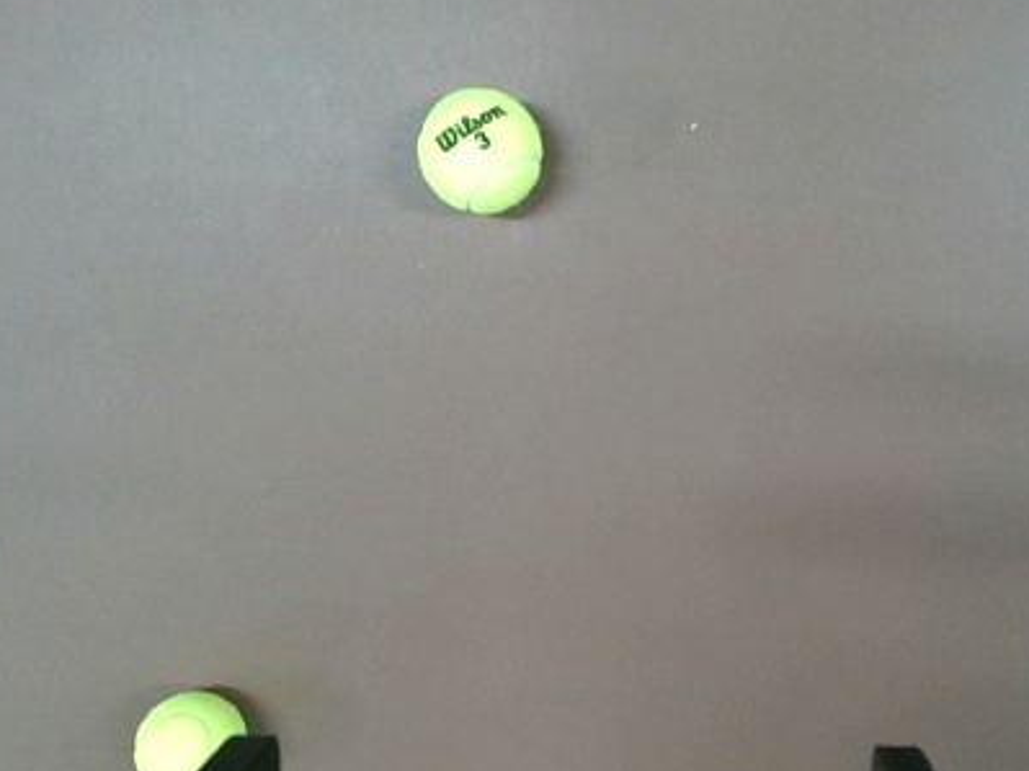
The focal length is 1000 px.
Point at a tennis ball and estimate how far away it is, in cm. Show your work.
Pixel: (480, 148)
Edges: (480, 88), (480, 212)
Span in pixels = 212 - 88 = 124 px
Physical span ≈ 6.6 cm
Depth = focal length · physical span / span in pixels = 1000 · 6.6 / 124 = 53.2 cm
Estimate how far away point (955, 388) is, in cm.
62.1
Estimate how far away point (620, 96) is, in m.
0.59
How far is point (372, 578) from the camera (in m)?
0.65
